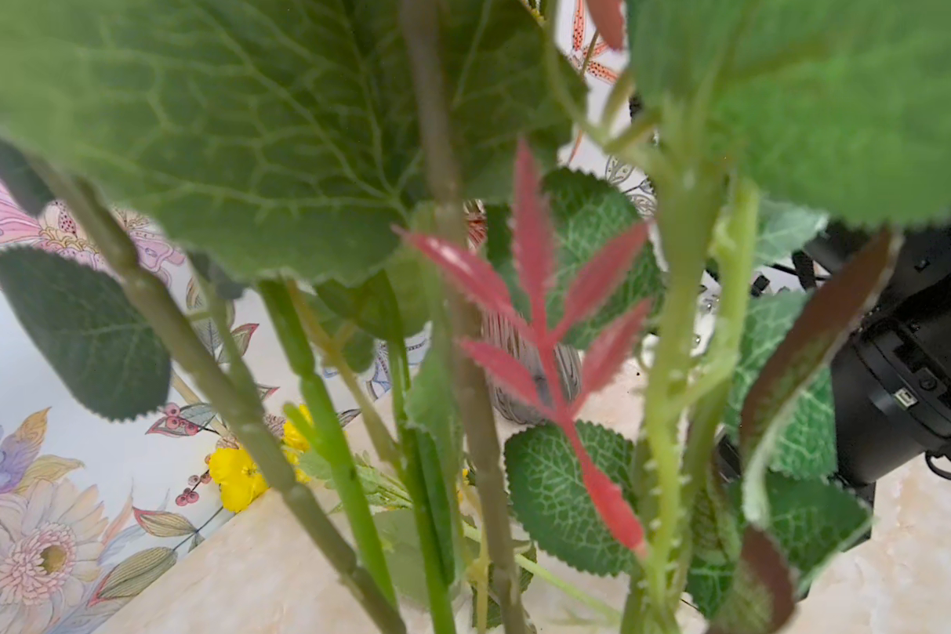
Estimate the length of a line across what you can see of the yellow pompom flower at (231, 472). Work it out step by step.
True size ≈ 6.2 cm
Opposite edges: (217, 449), (250, 502)
Size in pixels = √((250 − 217)² + (502 − 449)²) = 62 px
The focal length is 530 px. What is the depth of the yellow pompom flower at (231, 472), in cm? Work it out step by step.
Distance from the camera = focal length × true size ÷ size in pixels = 530 × 6.2 ÷ 62 = 53.0 cm
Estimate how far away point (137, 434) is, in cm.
47.8
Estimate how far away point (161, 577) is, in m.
0.49
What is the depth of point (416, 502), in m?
0.11
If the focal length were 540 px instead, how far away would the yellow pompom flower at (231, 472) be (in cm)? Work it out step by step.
Distance from the camera = focal length × true size ÷ size in pixels = 540 × 6.2 ÷ 62 = 54.0 cm
